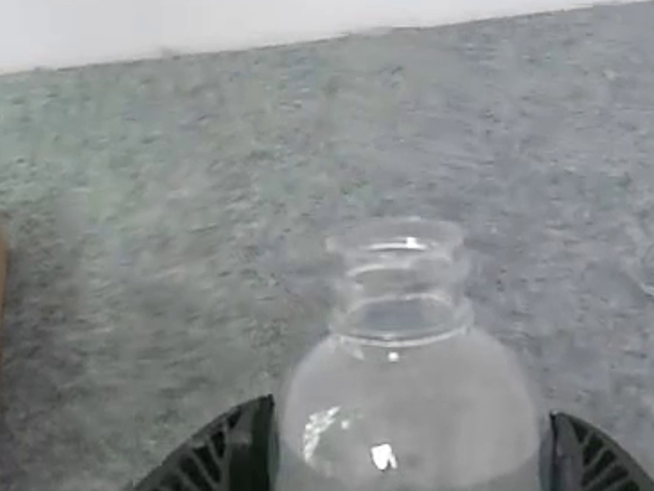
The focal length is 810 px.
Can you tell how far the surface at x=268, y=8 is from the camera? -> Approx. 0.447 m.
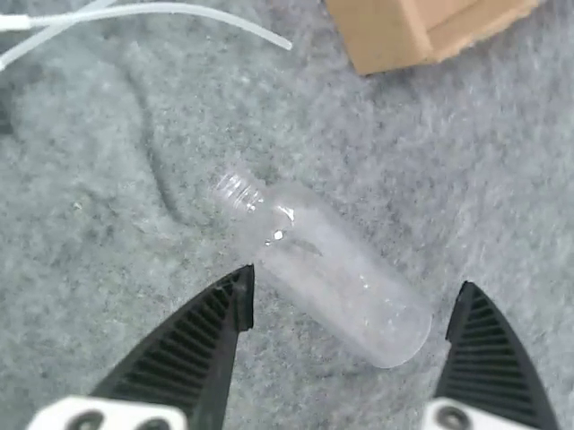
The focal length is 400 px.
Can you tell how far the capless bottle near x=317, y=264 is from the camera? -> Approx. 0.205 m.
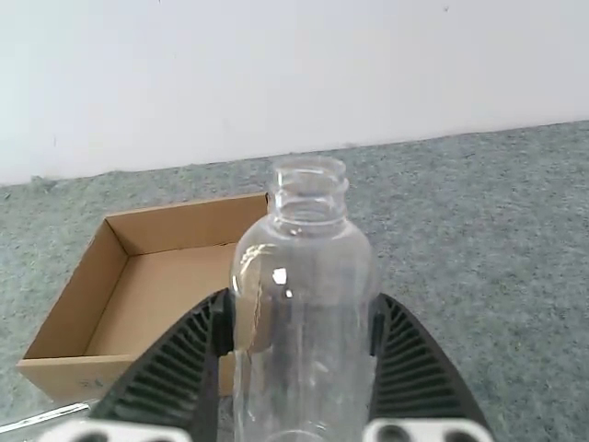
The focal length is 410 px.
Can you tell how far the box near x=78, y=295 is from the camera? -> Approx. 0.332 m.
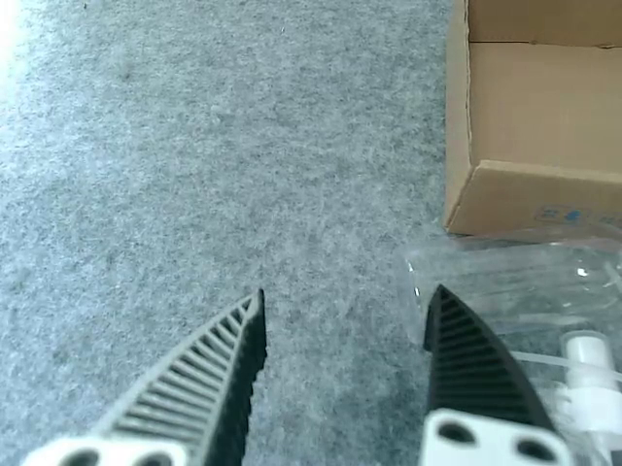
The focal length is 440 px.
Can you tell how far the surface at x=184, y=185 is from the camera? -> Approx. 0.255 m.
